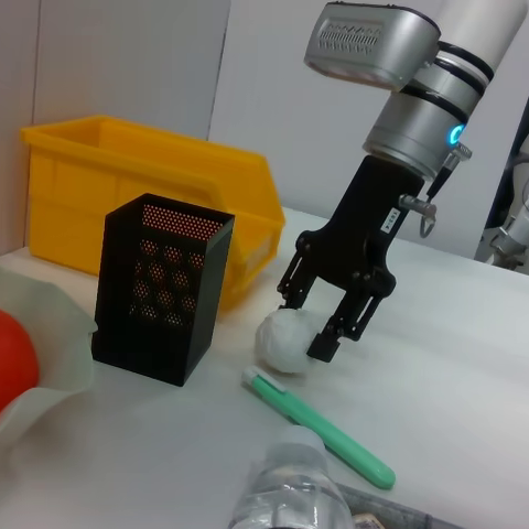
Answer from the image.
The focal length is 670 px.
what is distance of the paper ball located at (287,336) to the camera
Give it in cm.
49.3 cm.
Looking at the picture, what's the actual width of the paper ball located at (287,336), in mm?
Maybe 42 mm.
